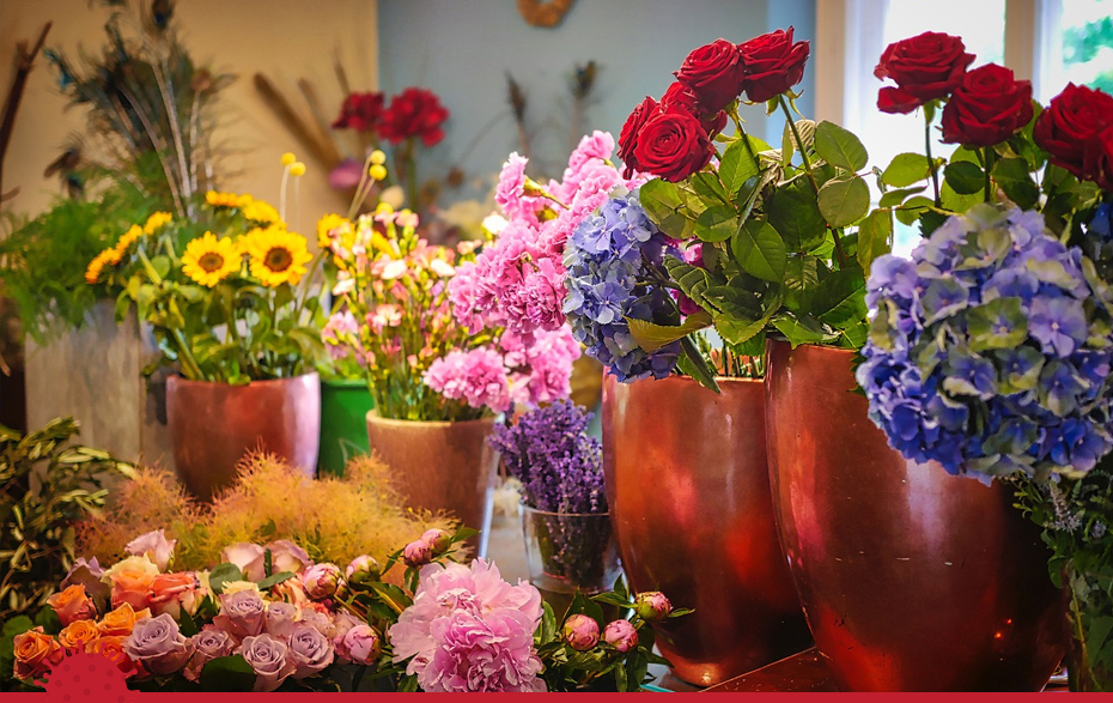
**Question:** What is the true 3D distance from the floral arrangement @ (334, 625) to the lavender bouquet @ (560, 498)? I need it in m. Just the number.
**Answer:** 0.32

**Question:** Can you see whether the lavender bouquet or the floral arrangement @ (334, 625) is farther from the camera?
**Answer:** lavender bouquet

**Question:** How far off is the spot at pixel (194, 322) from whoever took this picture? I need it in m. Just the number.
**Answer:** 2.00

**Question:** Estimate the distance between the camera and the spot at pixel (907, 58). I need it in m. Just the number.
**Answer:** 0.96

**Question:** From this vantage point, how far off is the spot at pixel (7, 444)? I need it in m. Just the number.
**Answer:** 1.94

